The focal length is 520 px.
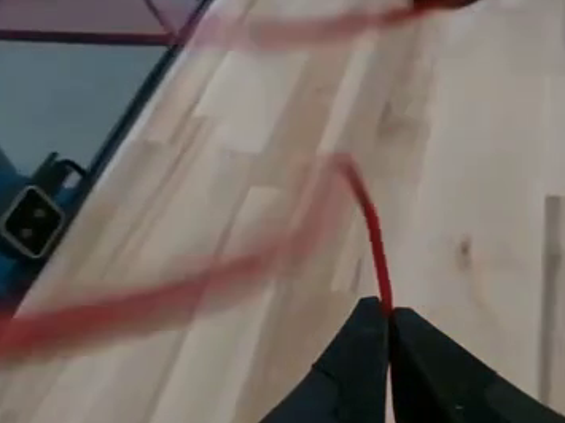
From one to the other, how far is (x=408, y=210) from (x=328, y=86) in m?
0.161

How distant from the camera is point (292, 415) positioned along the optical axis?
2.39 inches

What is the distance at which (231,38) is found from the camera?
55.1 centimetres

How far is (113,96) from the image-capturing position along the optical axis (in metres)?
1.854

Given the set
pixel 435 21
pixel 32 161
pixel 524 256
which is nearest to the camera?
pixel 524 256

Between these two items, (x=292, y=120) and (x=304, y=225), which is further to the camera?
(x=292, y=120)

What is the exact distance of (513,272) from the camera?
31.8 cm

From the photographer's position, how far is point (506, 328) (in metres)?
0.297

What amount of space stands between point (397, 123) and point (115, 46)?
185.0cm

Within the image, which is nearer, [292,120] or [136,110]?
[292,120]

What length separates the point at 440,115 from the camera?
1.369ft

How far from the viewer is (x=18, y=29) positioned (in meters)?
2.285

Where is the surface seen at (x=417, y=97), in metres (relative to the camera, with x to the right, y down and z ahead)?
(0.116, -0.097, 0.436)

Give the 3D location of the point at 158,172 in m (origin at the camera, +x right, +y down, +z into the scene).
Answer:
(-0.103, -0.032, 0.453)

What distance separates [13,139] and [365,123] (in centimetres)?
170.7

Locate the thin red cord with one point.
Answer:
[381, 269]

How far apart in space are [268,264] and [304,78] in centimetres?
20.1

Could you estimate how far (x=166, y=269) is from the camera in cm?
38.8
